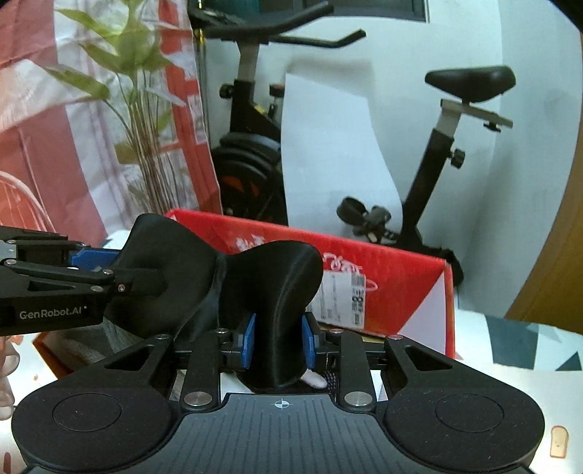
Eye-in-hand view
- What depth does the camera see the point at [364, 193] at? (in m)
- 0.720 meters.
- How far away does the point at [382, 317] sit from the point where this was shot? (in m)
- 0.262 meters.
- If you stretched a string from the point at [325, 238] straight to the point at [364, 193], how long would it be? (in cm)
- 53.9 centimeters.
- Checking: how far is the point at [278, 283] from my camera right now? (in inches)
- 5.8 inches.
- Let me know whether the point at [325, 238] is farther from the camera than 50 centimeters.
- No.
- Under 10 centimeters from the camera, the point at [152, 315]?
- No.
